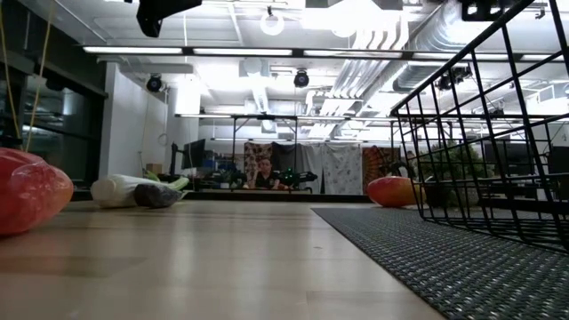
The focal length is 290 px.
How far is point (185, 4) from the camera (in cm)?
44.3
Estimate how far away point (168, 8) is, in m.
0.439
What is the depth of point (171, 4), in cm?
44.2
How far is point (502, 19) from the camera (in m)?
0.372
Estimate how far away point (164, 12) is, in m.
0.440
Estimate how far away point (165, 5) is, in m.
0.440
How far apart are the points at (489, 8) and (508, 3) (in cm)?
2.6
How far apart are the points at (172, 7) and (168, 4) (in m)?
0.009
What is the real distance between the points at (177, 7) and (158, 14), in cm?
3.1
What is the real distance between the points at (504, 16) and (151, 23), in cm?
49.9
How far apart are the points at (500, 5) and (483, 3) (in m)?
0.023
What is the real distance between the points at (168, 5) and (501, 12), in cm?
46.9
